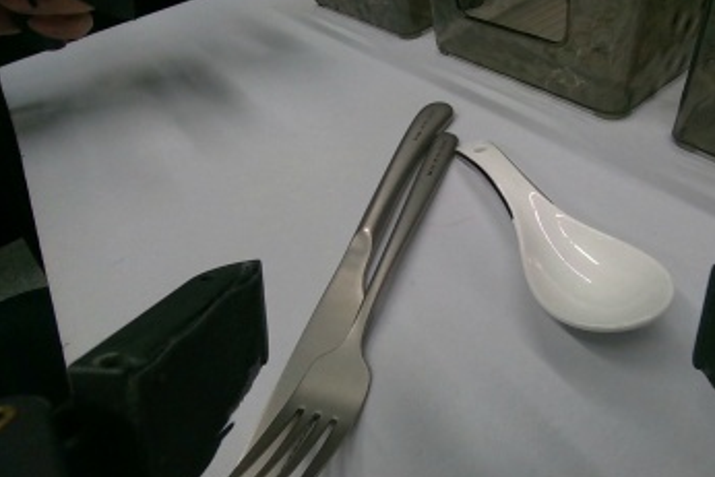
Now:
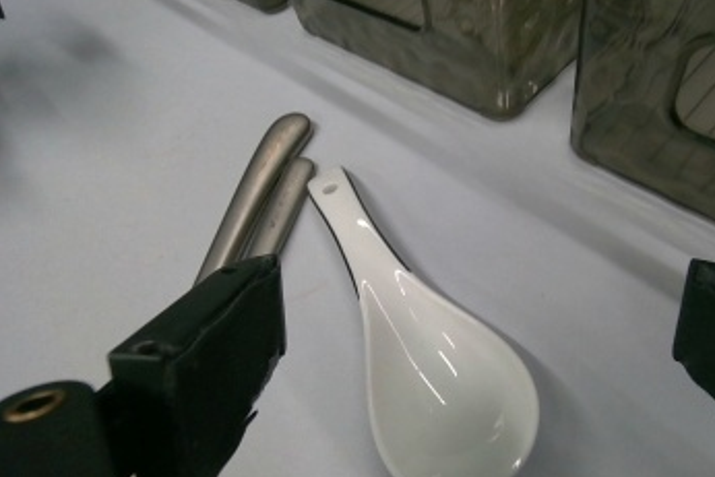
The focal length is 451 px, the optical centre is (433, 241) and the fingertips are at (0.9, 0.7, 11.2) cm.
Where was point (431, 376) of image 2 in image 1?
[578, 266]
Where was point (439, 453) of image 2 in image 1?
[590, 307]
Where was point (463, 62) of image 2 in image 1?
[587, 72]
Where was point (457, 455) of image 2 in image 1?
[604, 309]
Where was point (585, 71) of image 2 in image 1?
[698, 70]
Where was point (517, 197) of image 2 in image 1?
[630, 169]
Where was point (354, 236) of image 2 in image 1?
[506, 180]
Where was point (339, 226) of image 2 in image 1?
[493, 172]
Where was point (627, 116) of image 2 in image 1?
out of view
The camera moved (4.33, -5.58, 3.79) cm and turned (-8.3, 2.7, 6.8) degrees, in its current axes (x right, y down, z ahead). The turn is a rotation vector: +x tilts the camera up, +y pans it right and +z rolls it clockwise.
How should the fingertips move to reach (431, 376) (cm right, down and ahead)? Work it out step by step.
Match in image 1: (578, 266)
Lens distortion: small
With the camera's turn undone = (578, 266) rotated by (8.3, -2.7, -6.8) degrees = (554, 185)
Shift in y = 185 - 376 = -191 px
Pixels from centre = 185 - 241 = -56 px
Depth = (focal length × move down - pixels from centre × move ahead) / shift = (451 × (-5.58) - (-56) × 3.79) / (-191) = (-2516.58 - (-212.24)) / (-191) = -2304.34 / (-191) = 12.1 cm
Right of the camera = (x - centre x) × depth / focal length = (431 - 433) × 12.1 / 451 = -0.1 cm
Down from the camera = (y - centre y) × depth / focal length = (376 - 241) × 12.1 / 451 = 3.6 cm
Offset = (right, down, depth) - fingertips = (-0.1, 3.6, 12.1) - (0.9, 0.7, 11.2) = (-1.0, 2.9, 0.9) cm
Between the fingers? no
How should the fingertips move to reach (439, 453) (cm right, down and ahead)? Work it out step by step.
Match in image 1: (590, 307)
Lens distortion: small
With the camera's turn undone = (590, 307) rotated by (8.3, -2.7, -6.8) degrees = (568, 224)
Shift in y = 224 - 453 = -229 px
Pixels from centre = 224 - 241 = -17 px
Depth = (focal length × move down - pixels from centre × move ahead) / shift = (451 × (-5.58) - (-17) × 3.79) / (-229) = (-2516.58 - (-64.43)) / (-229) = -2452.15 / (-229) = 10.7 cm
Right of the camera = (x - centre x) × depth / focal length = (439 - 433) × 10.7 / 451 = 0.1 cm
Down from the camera = (y - centre y) × depth / focal length = (453 - 241) × 10.7 / 451 = 5.0 cm
Offset = (right, down, depth) - fingertips = (0.1, 5.0, 10.7) - (0.9, 0.7, 11.2) = (-0.8, 4.3, -0.5) cm
Between the fingers? no
